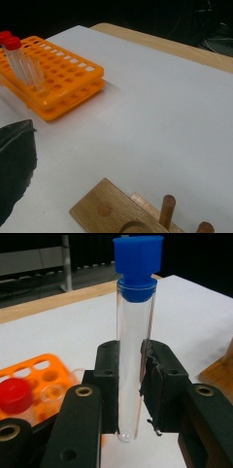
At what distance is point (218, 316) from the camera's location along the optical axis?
465mm

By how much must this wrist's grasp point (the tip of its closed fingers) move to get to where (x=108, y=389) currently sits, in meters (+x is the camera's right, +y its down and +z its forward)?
(-0.010, 0.007, -0.033)

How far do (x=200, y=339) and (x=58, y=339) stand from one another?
256 millimetres

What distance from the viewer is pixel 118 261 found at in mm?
65

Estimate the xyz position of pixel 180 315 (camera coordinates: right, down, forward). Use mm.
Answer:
(137, -79, 458)

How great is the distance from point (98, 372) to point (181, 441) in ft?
0.129

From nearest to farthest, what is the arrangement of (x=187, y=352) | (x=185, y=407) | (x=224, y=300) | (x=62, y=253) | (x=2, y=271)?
(x=185, y=407) → (x=187, y=352) → (x=224, y=300) → (x=2, y=271) → (x=62, y=253)

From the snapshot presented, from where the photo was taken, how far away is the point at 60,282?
2.080 metres

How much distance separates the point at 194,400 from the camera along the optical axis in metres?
0.066

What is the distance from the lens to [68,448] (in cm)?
4.9

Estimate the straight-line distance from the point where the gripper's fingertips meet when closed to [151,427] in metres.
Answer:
0.156

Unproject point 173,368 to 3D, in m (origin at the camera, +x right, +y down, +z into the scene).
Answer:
(0.021, 0.006, 0.079)

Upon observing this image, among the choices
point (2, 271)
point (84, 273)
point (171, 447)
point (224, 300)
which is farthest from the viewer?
point (84, 273)

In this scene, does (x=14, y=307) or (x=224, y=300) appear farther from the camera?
(x=224, y=300)

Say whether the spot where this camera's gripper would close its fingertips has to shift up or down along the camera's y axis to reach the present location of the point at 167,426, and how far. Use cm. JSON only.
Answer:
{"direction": "down", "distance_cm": 2.3}

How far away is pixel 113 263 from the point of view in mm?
2622

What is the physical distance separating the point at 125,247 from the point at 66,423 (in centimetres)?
5.3

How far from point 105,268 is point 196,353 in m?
2.375

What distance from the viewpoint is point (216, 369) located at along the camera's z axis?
1.007 feet

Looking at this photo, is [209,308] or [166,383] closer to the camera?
[166,383]

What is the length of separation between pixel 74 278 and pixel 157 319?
1.981m

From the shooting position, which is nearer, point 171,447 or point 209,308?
point 171,447

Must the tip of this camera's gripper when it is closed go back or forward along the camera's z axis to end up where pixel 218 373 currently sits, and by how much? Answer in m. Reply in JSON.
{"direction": "forward", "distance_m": 0.186}

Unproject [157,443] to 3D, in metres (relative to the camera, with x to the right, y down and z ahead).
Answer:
(0.045, 0.100, 0.229)

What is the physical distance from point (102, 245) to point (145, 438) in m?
2.530

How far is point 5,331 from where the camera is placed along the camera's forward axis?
364 millimetres

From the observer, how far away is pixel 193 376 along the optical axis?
0.314 m
